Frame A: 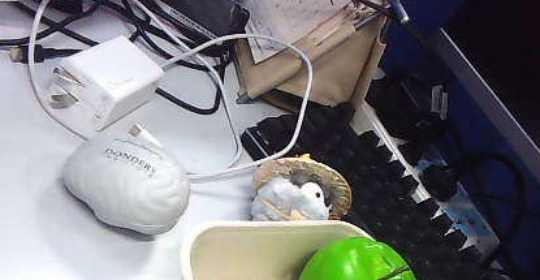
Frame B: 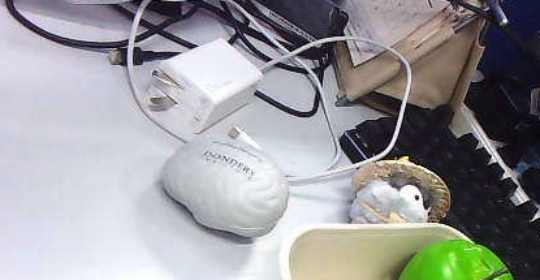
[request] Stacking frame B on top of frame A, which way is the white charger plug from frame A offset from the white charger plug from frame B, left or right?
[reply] left
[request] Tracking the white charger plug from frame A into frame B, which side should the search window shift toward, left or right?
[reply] right
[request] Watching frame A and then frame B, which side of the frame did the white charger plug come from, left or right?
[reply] left
